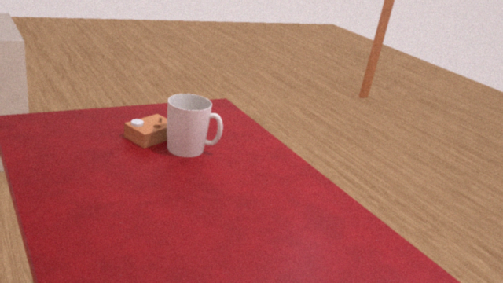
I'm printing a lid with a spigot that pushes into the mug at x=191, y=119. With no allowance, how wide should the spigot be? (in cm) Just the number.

8.5

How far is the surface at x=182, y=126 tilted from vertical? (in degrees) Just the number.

3

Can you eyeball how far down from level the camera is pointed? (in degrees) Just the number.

26

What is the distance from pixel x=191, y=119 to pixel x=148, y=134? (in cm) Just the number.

10.7

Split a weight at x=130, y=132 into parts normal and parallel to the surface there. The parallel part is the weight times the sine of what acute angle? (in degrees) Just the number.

89

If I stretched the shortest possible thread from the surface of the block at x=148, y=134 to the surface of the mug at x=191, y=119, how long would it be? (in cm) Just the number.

1.0

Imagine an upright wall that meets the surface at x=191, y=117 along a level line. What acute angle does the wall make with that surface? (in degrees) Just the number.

1

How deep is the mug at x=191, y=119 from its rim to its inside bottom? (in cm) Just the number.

9.8

